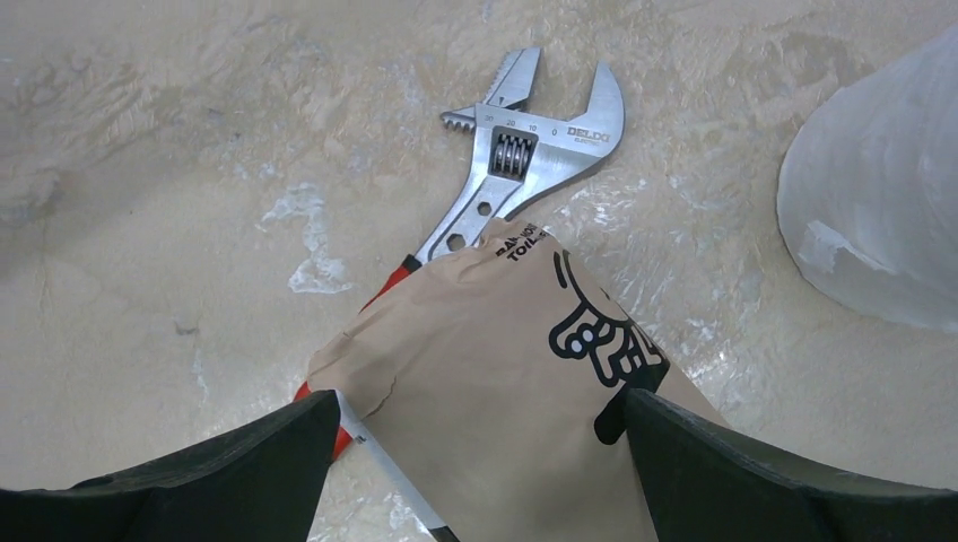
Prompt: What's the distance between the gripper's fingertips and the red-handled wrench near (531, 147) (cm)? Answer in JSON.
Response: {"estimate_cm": 12.5}

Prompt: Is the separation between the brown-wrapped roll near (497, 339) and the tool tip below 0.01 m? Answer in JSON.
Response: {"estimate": false}

